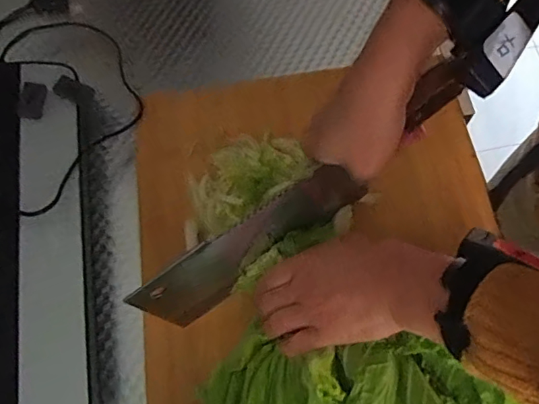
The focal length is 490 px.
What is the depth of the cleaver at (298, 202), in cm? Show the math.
Endpoints: (153, 315), (463, 81)
Actual span ≈ 29.4 cm
Span in pixels = √((463 - 153)² + (315 - 81)²) = 388 px
Distance from the camera = focal length × actual span / span in pixels = 490 × 29.4 / 388 = 37.1 cm
